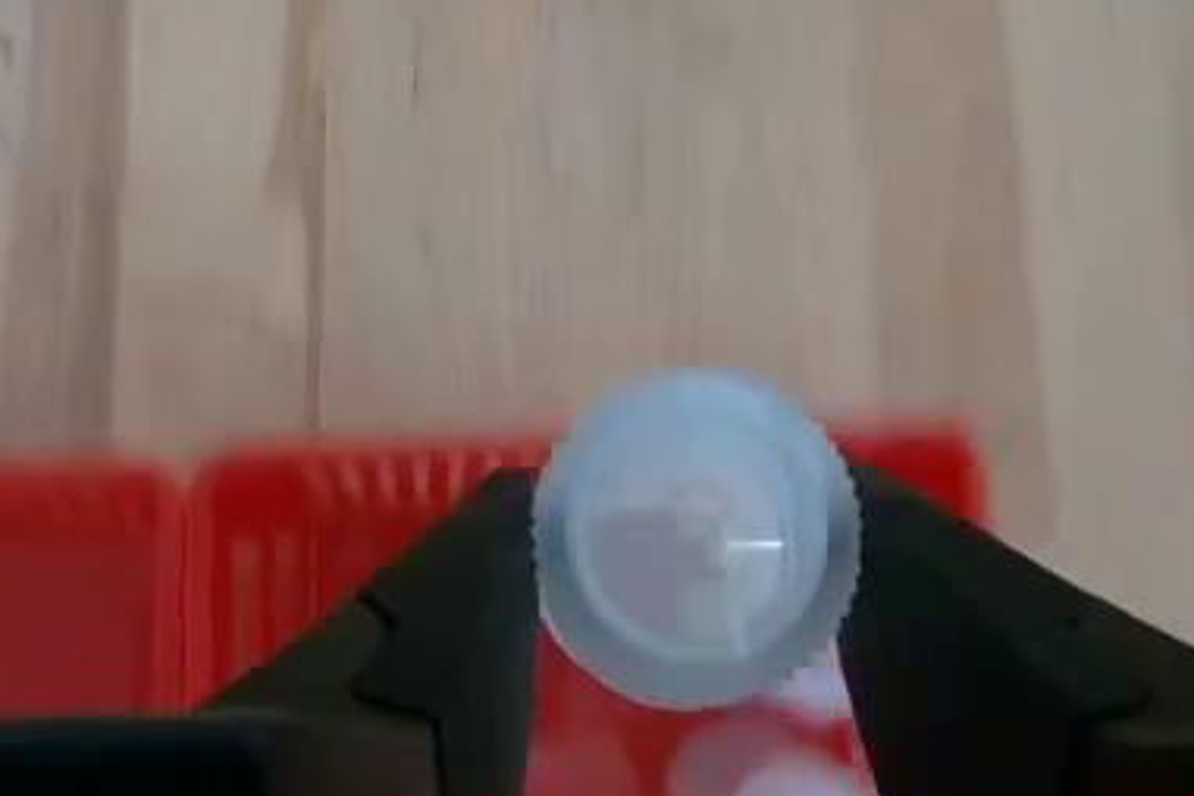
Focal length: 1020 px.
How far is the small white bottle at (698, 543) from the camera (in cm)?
9.1
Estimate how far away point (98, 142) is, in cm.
24.3
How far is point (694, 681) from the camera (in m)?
0.088
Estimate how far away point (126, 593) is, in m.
0.228
